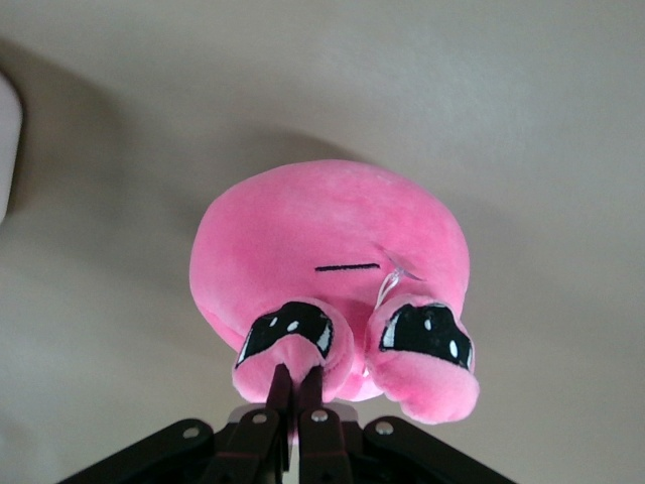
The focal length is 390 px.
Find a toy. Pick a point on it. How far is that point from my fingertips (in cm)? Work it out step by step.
Where the fingertips would meet: pixel (299, 385), depth ≈ 16.4 cm
Toy: pixel (333, 243), depth ≈ 21.6 cm
Forward = object depth − fingertip depth = 21.6 − 16.4 = 5.2 cm
Right of the fingertips ≈ 1.5 cm
Down from the fingertips ≈ -6.0 cm
Straight-line distance = √(forward² + right² + down²) = √(5.2² + 1.5² + (-6.0)²) = 8.1 cm
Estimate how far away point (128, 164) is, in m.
0.418
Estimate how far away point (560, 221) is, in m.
0.403
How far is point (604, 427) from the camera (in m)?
0.495
